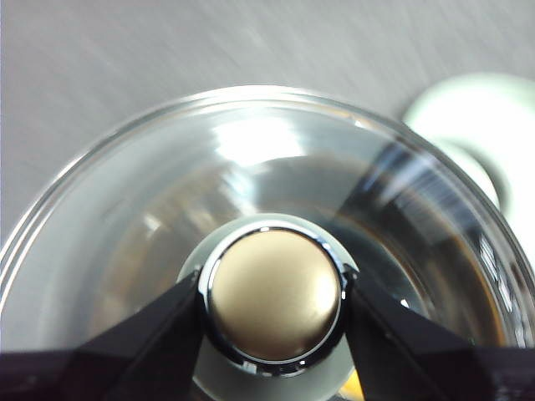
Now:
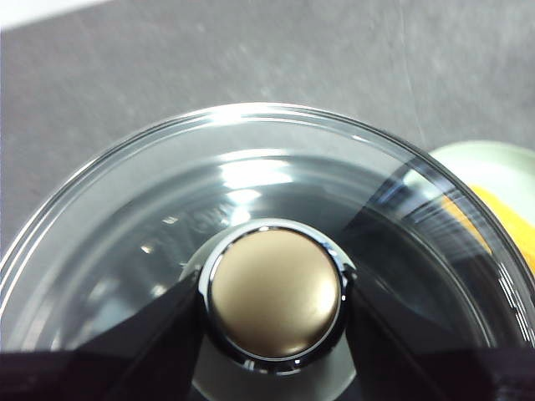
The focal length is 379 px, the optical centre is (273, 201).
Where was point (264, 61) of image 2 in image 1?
[260, 15]
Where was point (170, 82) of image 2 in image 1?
[164, 46]
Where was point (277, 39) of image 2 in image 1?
out of view
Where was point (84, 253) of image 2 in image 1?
[108, 252]
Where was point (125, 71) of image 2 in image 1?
[116, 37]
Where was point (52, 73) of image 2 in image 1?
[41, 45]
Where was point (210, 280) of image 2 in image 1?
moved
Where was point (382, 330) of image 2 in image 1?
on the gripper
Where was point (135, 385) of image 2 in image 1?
on the gripper
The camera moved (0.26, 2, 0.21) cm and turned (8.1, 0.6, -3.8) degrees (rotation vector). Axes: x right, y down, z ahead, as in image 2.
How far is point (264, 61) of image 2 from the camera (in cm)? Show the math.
Same point in image 1: (260, 15)
Lens distortion: small
With the camera's turn undone = (260, 15) rotated by (-8.1, -0.6, 3.8) degrees = (267, 77)
Disparity in y = 77 - 61 = 16 px
Pixels from centre = 77 - 201 = -124 px
Depth = (focal length * move down - pixels from centre * move ahead) / disparity = (379 * 2 - (-124) * 0.21) / 16 = (758 - (-26.04)) / 16 = 784.04 / 16 = 49.0 cm
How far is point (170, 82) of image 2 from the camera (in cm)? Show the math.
Same point in image 1: (164, 46)
Lens distortion: small
With the camera's turn undone = (164, 46) rotated by (-8.1, -0.6, 3.8) degrees = (173, 99)
Disparity in y = 99 - 82 = 17 px
Pixels from centre = 99 - 201 = -102 px
Depth = (focal length * move down - pixels from centre * move ahead) / disparity = (379 * 2 - (-102) * 0.21) / 17 = (758 - (-21.42)) / 17 = 779.42 / 17 = 45.8 cm
